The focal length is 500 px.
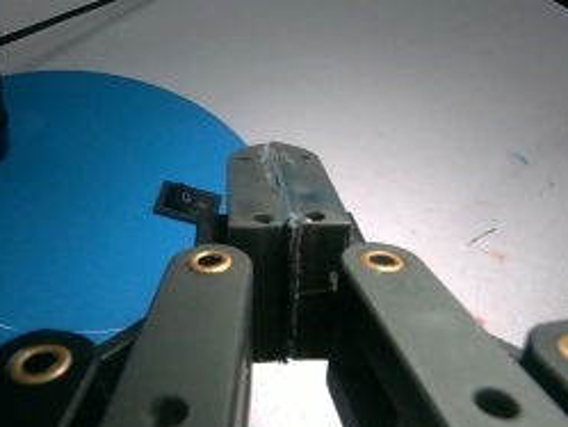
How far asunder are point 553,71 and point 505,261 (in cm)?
24.8

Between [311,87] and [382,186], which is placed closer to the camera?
[382,186]

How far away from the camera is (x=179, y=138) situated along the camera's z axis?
0.628 feet

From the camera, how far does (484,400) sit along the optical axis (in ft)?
0.183

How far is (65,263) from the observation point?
14.0cm

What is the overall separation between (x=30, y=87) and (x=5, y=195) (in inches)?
2.22

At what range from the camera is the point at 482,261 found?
234mm

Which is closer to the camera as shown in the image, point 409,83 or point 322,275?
point 322,275

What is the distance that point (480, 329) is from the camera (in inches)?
2.55

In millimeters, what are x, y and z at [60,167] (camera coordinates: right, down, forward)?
(-76, -16, 163)

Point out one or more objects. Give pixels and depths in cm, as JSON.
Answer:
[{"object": "small black rocker switch", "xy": [185, 199], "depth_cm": 16.9}]

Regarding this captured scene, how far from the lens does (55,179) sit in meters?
0.159

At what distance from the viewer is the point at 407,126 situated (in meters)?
0.294

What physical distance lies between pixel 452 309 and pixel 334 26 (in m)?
0.321

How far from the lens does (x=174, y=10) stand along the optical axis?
304 mm

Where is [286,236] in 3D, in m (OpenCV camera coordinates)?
(0.000, 0.004, 0.087)

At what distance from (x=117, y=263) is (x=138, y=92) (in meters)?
0.087

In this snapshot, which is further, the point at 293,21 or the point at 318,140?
the point at 293,21
